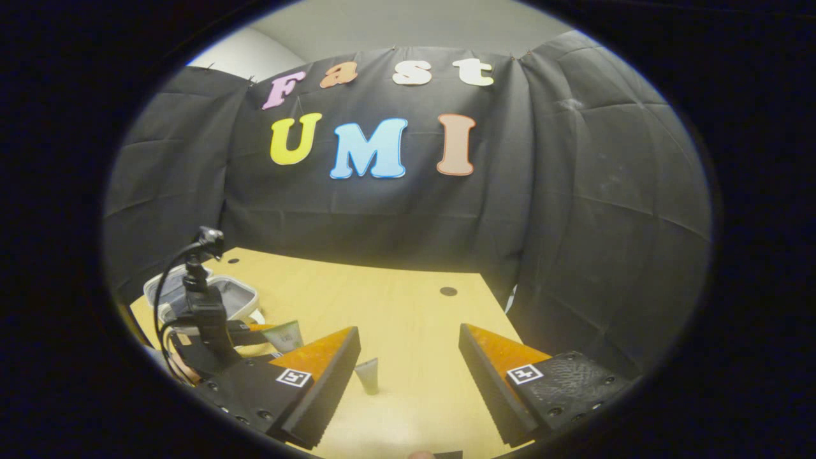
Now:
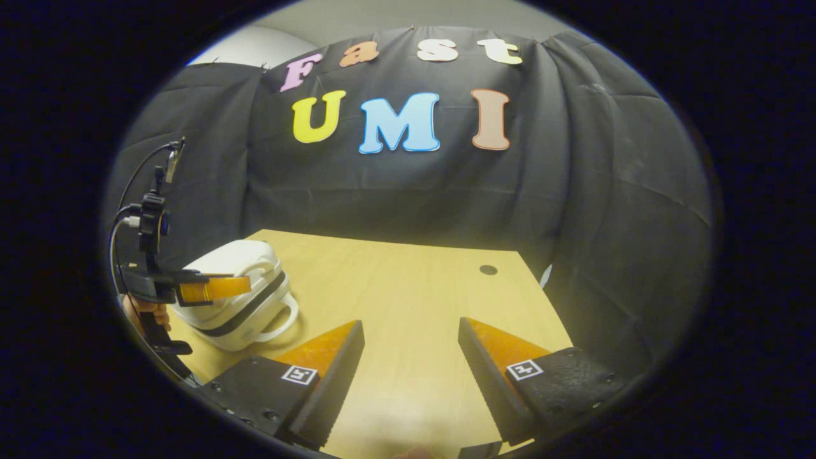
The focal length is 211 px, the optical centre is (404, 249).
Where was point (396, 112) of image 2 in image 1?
[367, 138]
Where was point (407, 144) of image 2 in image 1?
[374, 170]
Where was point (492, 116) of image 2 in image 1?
[457, 141]
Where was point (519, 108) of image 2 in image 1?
[485, 131]
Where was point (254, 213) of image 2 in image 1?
[228, 231]
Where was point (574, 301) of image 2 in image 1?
[542, 318]
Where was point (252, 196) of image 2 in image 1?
[227, 213]
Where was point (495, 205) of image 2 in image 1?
[457, 229]
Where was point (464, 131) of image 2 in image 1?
[429, 157]
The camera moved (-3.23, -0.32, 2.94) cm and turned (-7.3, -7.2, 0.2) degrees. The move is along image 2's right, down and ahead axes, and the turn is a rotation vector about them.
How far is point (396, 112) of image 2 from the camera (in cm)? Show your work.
Match in image 1: (367, 138)
Lens distortion: too large to triangulate
Depth: about 62.7 cm
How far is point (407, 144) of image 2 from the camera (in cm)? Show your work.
Match in image 1: (374, 170)
Lens distortion: too large to triangulate
Depth: about 67.8 cm
